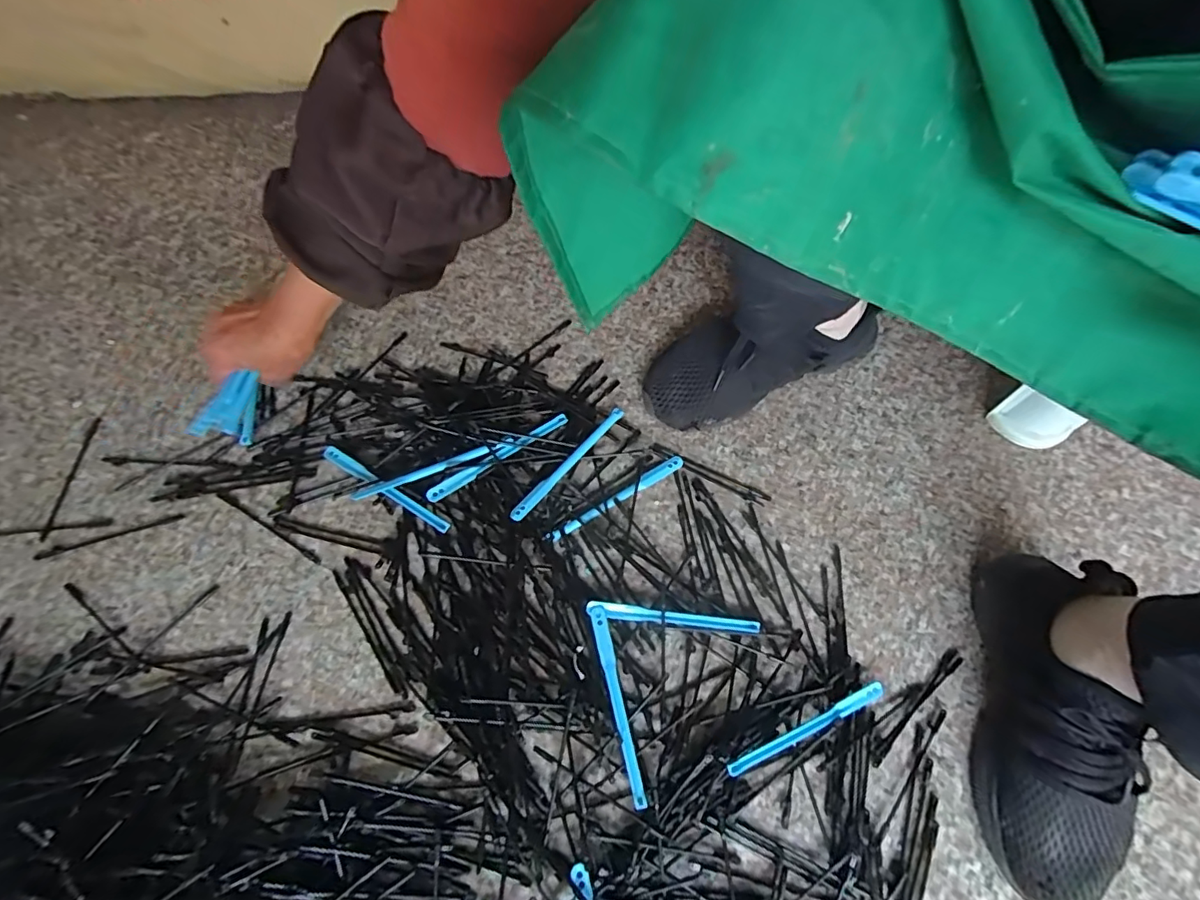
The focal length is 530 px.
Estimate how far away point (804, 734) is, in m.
0.409
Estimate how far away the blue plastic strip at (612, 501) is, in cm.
48.6
